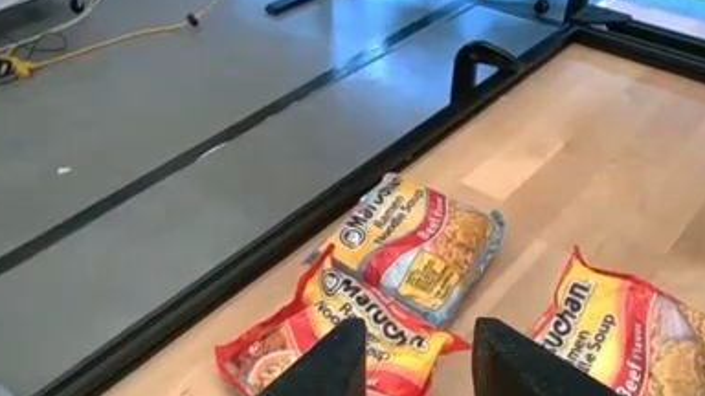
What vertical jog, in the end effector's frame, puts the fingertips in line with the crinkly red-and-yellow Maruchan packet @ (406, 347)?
down 13.8 centimeters
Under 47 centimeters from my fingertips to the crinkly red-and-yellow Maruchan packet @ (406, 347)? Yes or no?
yes
